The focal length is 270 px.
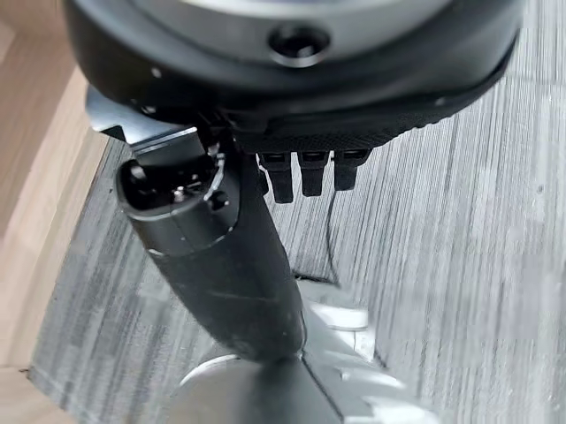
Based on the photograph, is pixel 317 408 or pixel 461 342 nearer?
pixel 317 408

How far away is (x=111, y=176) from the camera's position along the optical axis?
2.207 ft

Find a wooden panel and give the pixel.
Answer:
(44, 177)

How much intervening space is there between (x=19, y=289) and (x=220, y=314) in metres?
0.713

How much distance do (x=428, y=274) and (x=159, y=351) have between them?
1.975ft

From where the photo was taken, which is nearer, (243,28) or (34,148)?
(243,28)

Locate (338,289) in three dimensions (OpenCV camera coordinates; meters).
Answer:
(0.121, 0.146, 0.580)

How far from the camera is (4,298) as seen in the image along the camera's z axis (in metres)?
0.553

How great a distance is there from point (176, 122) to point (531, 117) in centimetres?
85.3

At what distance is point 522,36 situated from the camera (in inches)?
26.20

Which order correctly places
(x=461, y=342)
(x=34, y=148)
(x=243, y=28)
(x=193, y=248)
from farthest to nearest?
1. (x=34, y=148)
2. (x=461, y=342)
3. (x=193, y=248)
4. (x=243, y=28)

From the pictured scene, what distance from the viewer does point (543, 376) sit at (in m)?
0.509

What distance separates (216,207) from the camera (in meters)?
0.070

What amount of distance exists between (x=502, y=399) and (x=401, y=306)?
0.808 ft

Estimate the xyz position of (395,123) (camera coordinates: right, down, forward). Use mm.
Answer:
(26, -23, 61)

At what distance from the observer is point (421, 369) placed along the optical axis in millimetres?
533

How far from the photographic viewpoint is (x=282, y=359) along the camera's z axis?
131 mm

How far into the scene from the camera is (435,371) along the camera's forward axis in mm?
530
